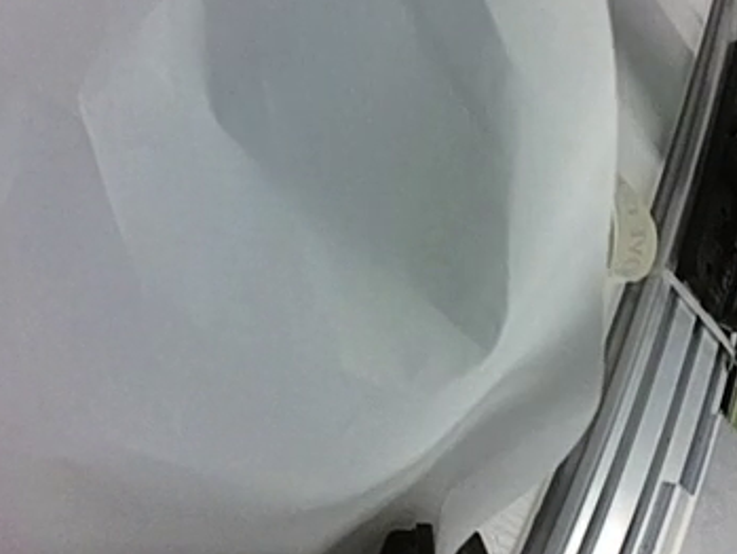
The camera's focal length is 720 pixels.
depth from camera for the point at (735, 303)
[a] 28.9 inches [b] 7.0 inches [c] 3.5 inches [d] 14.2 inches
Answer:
d
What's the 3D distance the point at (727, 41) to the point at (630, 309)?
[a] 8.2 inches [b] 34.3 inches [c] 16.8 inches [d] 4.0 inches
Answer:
a
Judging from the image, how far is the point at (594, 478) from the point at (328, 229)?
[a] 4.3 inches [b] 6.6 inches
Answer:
b
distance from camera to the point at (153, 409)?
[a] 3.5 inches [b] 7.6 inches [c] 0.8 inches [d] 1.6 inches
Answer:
b
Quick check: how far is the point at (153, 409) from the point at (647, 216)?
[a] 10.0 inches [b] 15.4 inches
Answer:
a
